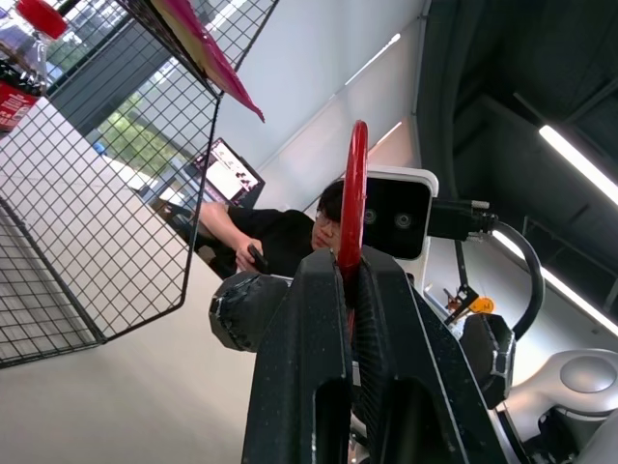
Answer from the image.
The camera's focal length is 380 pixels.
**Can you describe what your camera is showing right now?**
My black gripper jaws are holding a thin red object above a pale surface, with a black wire basket on the left and a person and robotic equipment in the background.

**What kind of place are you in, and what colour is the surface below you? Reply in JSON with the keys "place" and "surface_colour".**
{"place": "indoor room", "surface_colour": "off-white"}

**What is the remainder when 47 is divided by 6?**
5

**Can you tell me which is farther away, the surface at [360, 141] or the surface at [74, 291]?**
surface at [74, 291]

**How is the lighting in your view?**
Bright indoor light from ceiling strips

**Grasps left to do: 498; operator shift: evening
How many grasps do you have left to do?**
498 grasps

